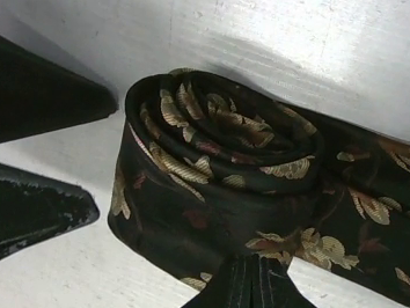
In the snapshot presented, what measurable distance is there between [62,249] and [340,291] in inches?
6.78

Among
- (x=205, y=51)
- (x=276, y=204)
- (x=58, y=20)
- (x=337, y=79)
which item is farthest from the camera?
(x=58, y=20)

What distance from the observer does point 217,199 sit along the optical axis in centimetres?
15.4

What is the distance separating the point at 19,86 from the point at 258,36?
0.109 meters

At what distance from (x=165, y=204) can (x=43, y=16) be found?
11.6 cm

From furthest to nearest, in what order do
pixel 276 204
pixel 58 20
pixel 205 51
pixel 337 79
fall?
1. pixel 58 20
2. pixel 205 51
3. pixel 337 79
4. pixel 276 204

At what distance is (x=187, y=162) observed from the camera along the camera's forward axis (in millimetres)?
155

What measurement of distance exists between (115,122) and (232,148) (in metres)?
0.092

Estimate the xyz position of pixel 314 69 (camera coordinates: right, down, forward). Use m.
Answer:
(0.043, -0.033, 0.176)

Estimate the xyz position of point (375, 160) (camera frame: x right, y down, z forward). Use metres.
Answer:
(0.067, 0.002, 0.173)

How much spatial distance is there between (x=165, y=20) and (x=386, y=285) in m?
0.146

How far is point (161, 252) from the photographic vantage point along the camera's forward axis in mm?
180

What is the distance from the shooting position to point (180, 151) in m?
0.154

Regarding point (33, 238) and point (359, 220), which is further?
point (359, 220)

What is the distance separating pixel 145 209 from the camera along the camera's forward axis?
17.6 cm

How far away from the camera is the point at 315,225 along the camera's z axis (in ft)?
0.628

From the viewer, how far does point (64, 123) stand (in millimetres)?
224

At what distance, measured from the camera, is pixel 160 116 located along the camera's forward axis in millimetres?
165

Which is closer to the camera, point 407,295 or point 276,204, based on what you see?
point 276,204

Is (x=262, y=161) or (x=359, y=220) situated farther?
(x=359, y=220)

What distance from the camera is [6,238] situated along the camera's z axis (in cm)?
15.5

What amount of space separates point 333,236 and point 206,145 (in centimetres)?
7.6

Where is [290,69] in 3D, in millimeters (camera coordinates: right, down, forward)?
(34, -33, 181)
